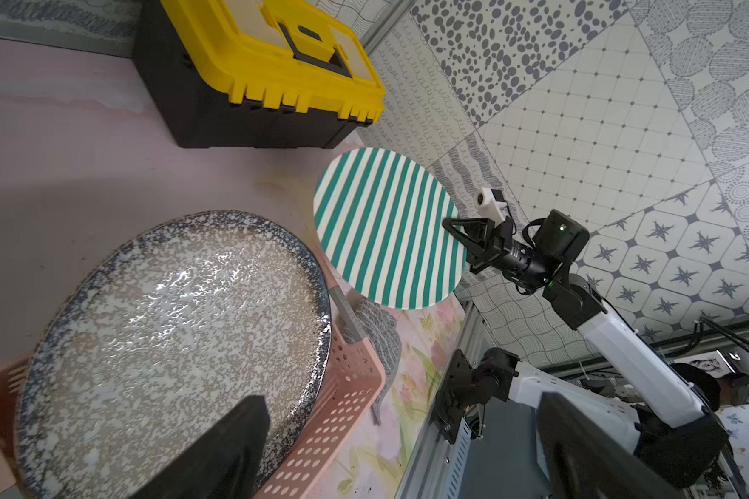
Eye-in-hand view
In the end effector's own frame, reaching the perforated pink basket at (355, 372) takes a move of 2.7 inches to the left, 9.7 inches down and 9.0 inches forward.
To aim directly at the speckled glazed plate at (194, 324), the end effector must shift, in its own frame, down.
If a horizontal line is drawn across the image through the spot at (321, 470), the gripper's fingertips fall above it.
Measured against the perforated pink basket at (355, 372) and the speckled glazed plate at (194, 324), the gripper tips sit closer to the speckled glazed plate.
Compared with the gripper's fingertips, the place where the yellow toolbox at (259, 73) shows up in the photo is higher.
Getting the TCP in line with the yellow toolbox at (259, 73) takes 6.7 inches to the left and 4.3 inches up.
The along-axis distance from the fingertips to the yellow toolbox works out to 13.0 inches.
